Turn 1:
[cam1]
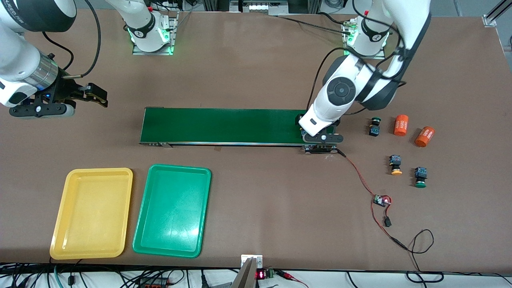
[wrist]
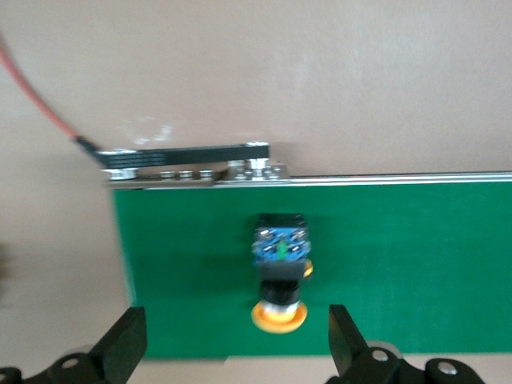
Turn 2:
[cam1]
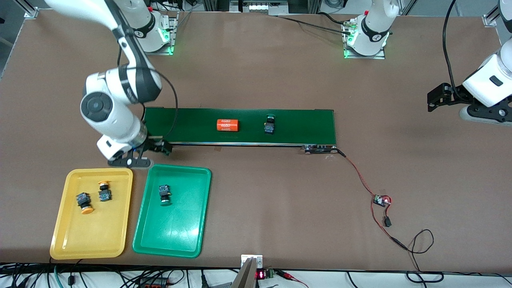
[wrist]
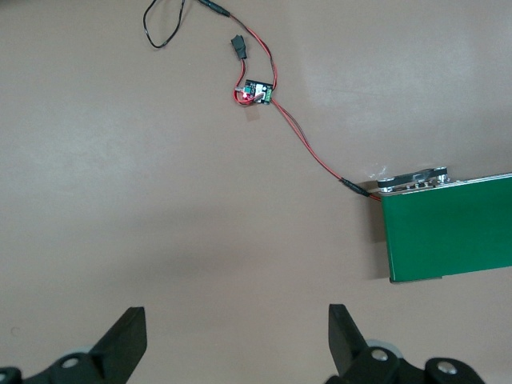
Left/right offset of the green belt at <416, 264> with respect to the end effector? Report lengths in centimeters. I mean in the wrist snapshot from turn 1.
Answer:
Right: 13.1 centimetres.
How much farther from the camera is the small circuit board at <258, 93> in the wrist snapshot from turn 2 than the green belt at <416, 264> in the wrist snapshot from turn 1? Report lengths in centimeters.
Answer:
30.7 centimetres.
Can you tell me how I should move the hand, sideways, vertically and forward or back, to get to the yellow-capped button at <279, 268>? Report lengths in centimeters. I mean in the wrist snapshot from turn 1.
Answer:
Right: 2.5 centimetres, up: 0.9 centimetres, forward: 4.7 centimetres.
